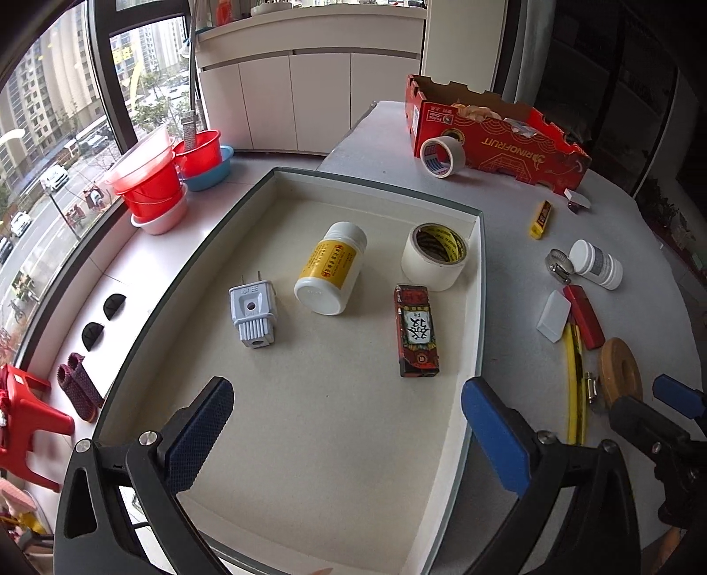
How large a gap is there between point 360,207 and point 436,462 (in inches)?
8.86

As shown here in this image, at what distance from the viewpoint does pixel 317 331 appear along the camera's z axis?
182mm

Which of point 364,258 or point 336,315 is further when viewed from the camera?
point 364,258

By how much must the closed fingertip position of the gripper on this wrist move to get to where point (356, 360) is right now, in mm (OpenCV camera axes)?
(7, 3, 41)

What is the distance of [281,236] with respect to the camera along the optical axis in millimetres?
234

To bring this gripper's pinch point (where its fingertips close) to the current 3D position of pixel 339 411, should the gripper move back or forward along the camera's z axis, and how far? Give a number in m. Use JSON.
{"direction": "forward", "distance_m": 0.023}

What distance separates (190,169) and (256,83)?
543mm

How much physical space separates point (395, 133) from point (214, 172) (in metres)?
1.156

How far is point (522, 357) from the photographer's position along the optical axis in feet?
0.583

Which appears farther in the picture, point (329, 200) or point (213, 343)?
point (329, 200)

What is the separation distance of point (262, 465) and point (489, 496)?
14.5cm

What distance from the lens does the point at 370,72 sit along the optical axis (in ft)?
2.684

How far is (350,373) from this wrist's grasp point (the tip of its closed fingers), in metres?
0.038

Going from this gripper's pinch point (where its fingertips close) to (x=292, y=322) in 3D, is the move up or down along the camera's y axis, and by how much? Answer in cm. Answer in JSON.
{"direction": "up", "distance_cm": 2.1}

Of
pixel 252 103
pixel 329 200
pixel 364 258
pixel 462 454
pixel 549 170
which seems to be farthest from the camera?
pixel 252 103

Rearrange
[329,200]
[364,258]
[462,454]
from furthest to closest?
[329,200], [364,258], [462,454]

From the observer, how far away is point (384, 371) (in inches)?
6.63

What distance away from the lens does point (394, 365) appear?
0.560ft

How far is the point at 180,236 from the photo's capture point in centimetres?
102.4

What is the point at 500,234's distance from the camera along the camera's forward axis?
253mm

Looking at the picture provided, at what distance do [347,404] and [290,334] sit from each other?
2.38 inches

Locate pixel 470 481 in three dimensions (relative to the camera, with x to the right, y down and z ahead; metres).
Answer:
(0.078, 0.113, 0.131)

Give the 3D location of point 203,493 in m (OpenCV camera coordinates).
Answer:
(-0.089, 0.118, 0.120)

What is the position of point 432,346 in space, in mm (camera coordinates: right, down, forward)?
(55, 29, 166)

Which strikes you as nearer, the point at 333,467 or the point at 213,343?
the point at 333,467

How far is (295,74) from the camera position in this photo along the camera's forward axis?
0.885 meters

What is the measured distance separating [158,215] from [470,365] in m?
1.294
